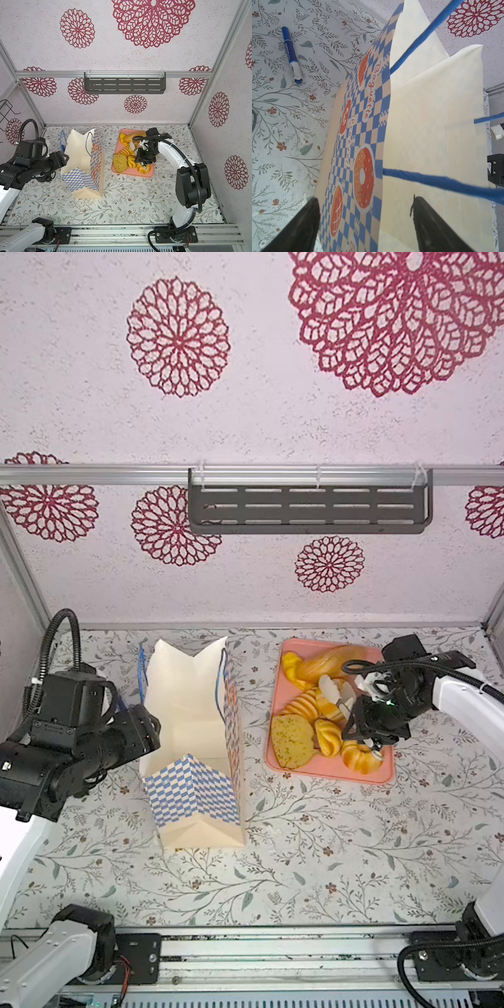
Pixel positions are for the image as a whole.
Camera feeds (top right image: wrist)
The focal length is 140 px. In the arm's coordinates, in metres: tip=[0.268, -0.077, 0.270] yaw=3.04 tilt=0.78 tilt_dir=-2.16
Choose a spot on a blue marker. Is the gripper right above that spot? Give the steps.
Blue marker: at (292, 54)
Where the gripper would land: (330, 179)
Offset right in the picture ≈ -0.076 m
Offset up in the picture ≈ 0.250 m
Picture right, in the arm's axes = (cos(yaw), sin(yaw)) = (cos(3.04), sin(3.04)) = (-0.995, 0.101)
Picture up, in the arm's axes = (-sin(yaw), cos(yaw)) = (-0.101, -0.995)
Move = offset right × picture right + offset up × picture up = -0.076 × (-0.995, 0.101) + 0.250 × (-0.101, -0.995) = (0.050, -0.256) m
Goal = tip + move = (0.268, -0.077) + (0.050, -0.256) = (0.318, -0.333) m
Length of the move = √(0.050² + (-0.256)²) = 0.261 m
Lined up (within 0.02 m)? 0.261 ≥ 0.02, so no
